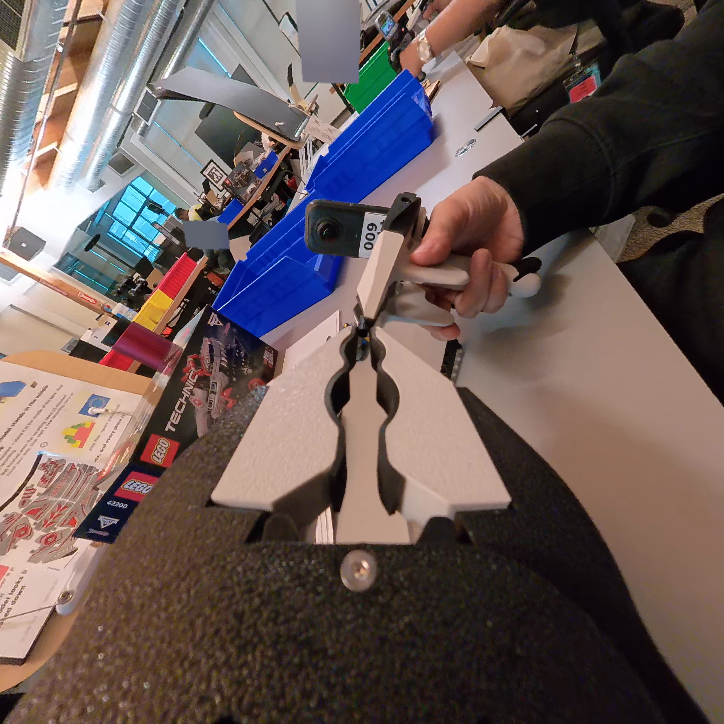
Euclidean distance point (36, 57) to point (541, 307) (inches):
186.5
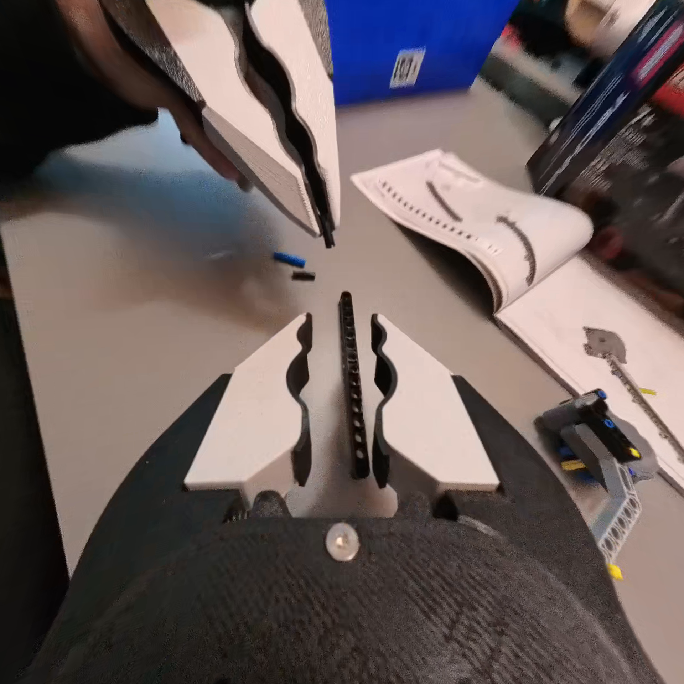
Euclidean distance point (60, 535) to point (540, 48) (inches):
100.5
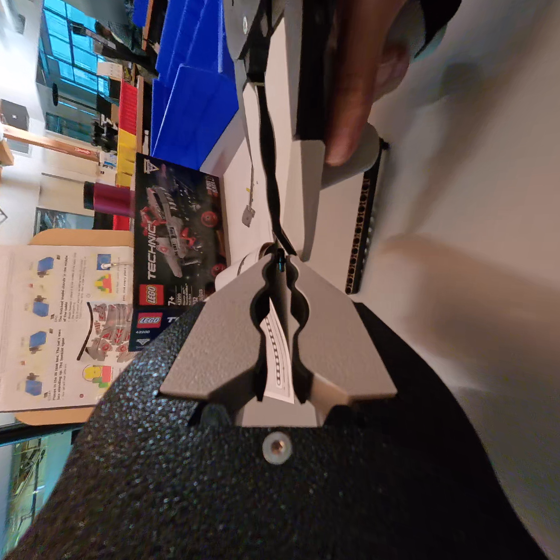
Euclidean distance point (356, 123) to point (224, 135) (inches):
16.8
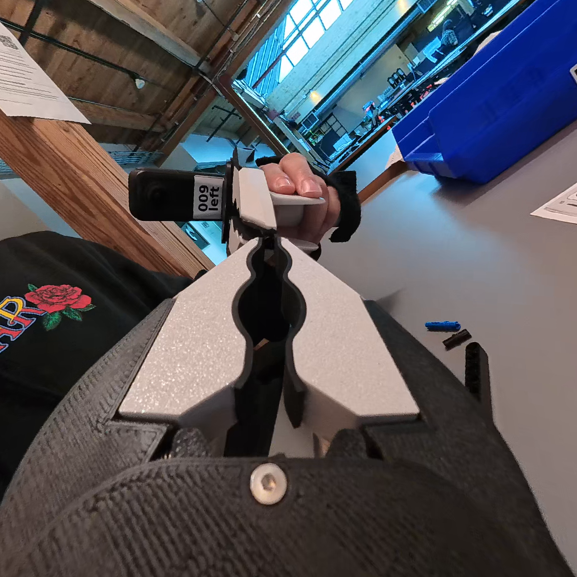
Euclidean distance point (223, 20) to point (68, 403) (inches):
227.4
